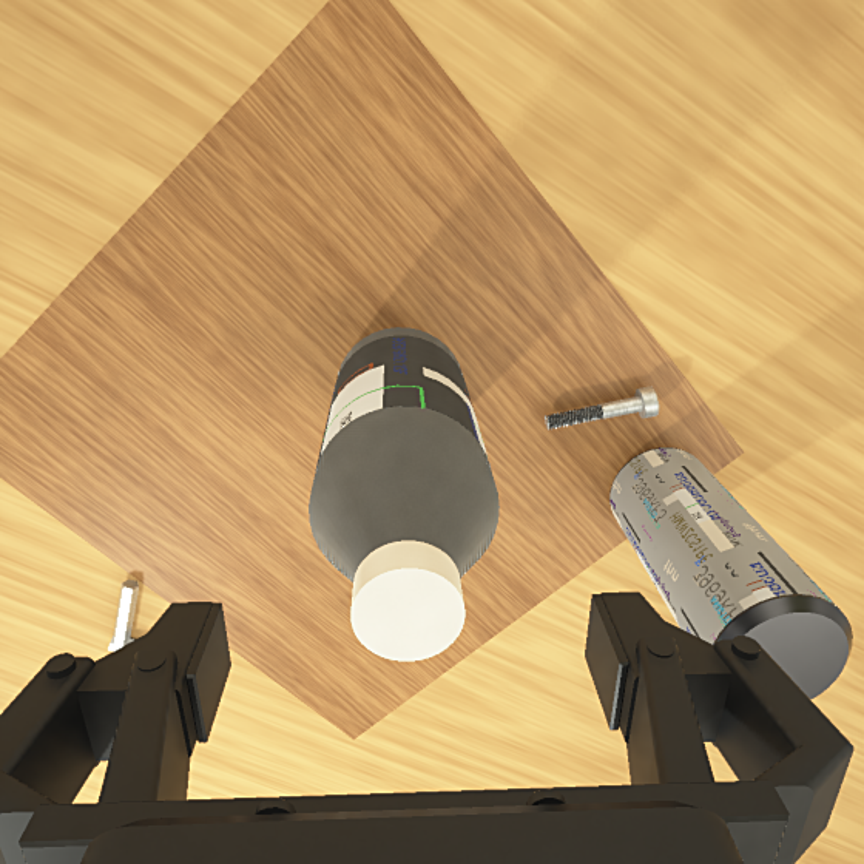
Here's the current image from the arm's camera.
how far to the point at (189, 525) from the fingertips
a) 5.3 inches
b) 10.2 inches
b)
How far sideways must you move the gripper to be aligned with the bolt?
a) 3.9 inches to the right
b) 3.9 inches to the left
a)
How much does the wrist need to advance for the fingertips to be even with the bottle?
a) 5.1 inches
b) 3.7 inches
c) 2.6 inches
c)
How much left-right adjustment before the fingers are lined up with the hex key?
a) 6.1 inches to the right
b) 6.1 inches to the left
b)
Give me the fingertip distance to the can.
a) 6.8 inches
b) 22.5 inches
c) 12.3 inches
a)
Given the gripper's current pointing direction, how far ahead of the fingertips is the bolt?
a) 14.8 inches
b) 4.2 inches
c) 7.9 inches
c)
How far does the hand need to go straight ahead to be even with the hex key?
a) 4.1 inches
b) 7.8 inches
b)
